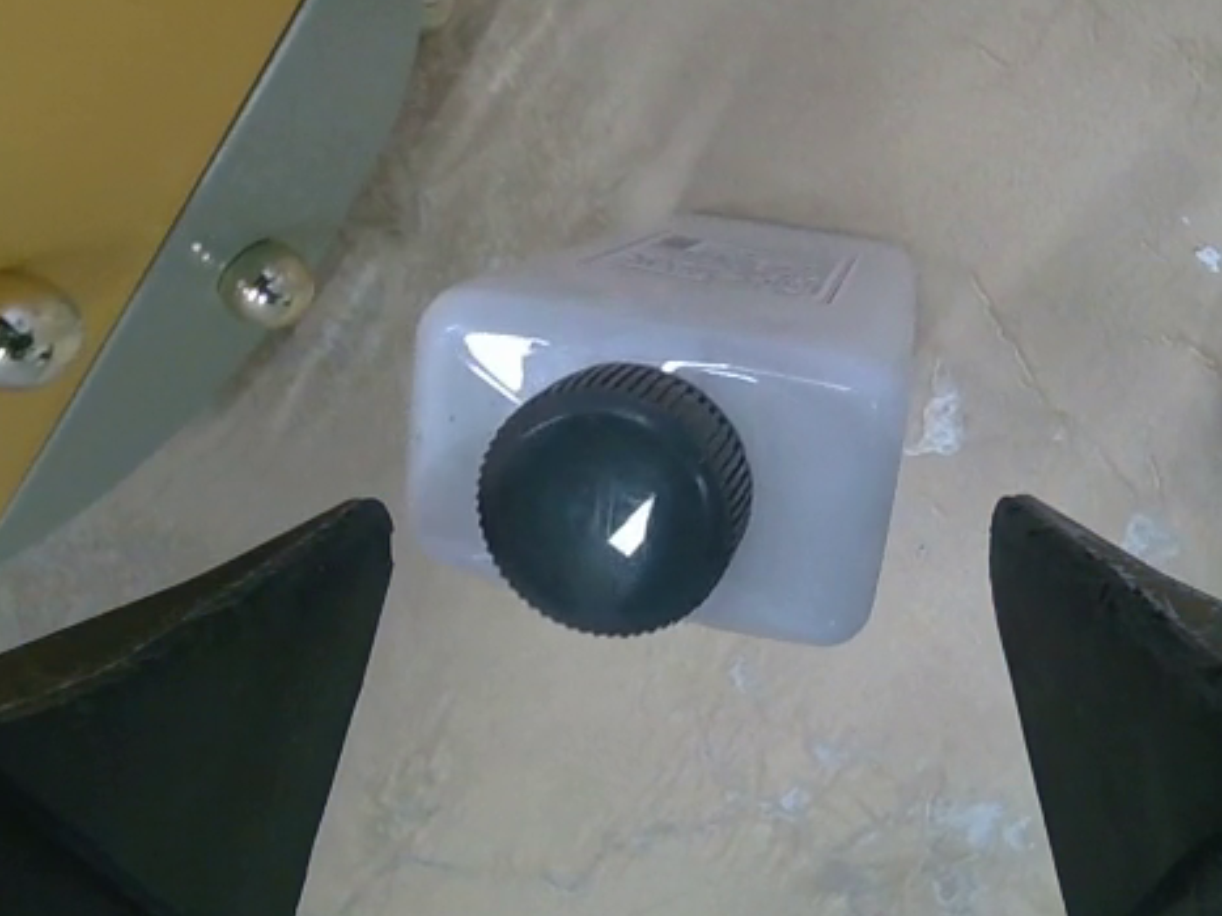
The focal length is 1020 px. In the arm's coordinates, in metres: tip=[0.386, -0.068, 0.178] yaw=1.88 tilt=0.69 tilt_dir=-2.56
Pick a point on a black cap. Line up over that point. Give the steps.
Black cap: at (616, 482)
Where the gripper would land: (686, 525)
Offset right in the image: about -0.005 m
Offset up in the image: about 0.012 m
Image right, in the arm's axes = (cos(yaw), sin(yaw)) = (cos(1.88), sin(1.88)) = (-0.304, 0.953)
Image up, in the arm's axes = (-sin(yaw), cos(yaw)) = (-0.953, -0.304)
Move = offset right * image right + offset up * image up = -0.005 * (-0.304, 0.953) + 0.012 * (-0.953, -0.304) = (-0.010, -0.008) m
Target = tip + move = (0.386, -0.068) + (-0.010, -0.008) = (0.376, -0.076) m
Length of the move = sqrt((-0.010)^2 + (-0.008)^2) = 0.013 m
Lined up before the move (within 0.02 m)? 0.013 < 0.02, so yes
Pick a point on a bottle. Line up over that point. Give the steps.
Bottle: at (658, 417)
Where the gripper would land: (686, 525)
Offset right in the image: about 0.000 m
Offset up in the image: about 0.020 m
Image right, in the arm's axes = (cos(yaw), sin(yaw)) = (cos(1.88), sin(1.88)) = (-0.304, 0.953)
Image up, in the arm's axes = (-sin(yaw), cos(yaw)) = (-0.953, -0.304)
Move = offset right * image right + offset up * image up = 0.000 * (-0.304, 0.953) + 0.020 * (-0.953, -0.304) = (-0.019, -0.006) m
Target = tip + move = (0.386, -0.068) + (-0.019, -0.006) = (0.367, -0.074) m
Length of the move = sqrt((-0.019)^2 + (-0.006)^2) = 0.01992 m
Lined up before the move (within 0.02 m)? 0.01992 < 0.02, so yes
